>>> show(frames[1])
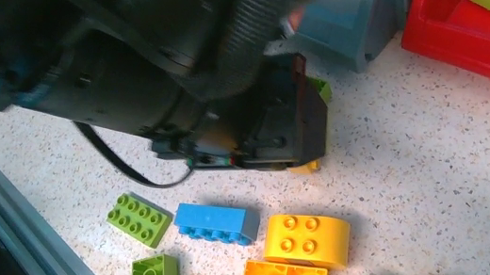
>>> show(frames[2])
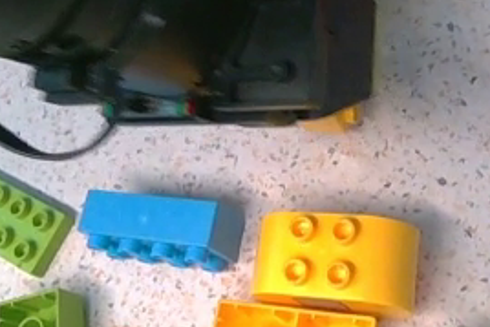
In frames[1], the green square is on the left.
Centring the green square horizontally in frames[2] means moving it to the right.
